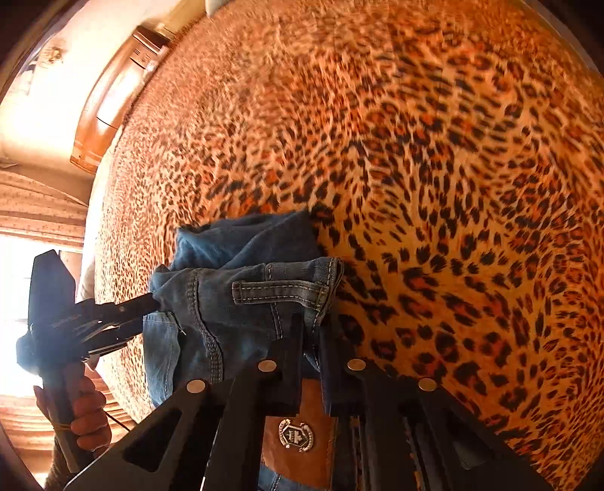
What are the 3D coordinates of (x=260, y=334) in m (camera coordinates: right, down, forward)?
(-0.027, 0.046, 0.132)

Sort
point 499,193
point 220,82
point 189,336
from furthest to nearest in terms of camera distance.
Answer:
point 220,82
point 189,336
point 499,193

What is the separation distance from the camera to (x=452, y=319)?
114 mm

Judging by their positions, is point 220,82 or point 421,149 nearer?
point 421,149

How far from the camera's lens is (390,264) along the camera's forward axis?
136mm

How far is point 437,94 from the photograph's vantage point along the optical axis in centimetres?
12.2

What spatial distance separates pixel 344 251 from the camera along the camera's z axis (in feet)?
0.492

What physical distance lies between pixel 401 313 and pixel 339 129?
138 millimetres

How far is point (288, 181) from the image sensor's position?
6.98 inches

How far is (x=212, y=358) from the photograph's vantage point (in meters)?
0.137

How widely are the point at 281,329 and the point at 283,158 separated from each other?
135 millimetres

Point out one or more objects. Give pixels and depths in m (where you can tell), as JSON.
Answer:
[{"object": "wooden headboard", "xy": [113, 98]}, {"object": "bed cover", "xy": [453, 189], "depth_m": 0.119}]

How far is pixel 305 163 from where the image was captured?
17.2cm

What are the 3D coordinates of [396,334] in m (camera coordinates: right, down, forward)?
(0.056, 0.048, 0.129)

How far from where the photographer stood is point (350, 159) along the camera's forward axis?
15.2 centimetres

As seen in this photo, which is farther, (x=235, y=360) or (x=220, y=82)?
(x=220, y=82)

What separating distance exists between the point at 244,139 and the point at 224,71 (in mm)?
182

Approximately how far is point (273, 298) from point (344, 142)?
0.120m
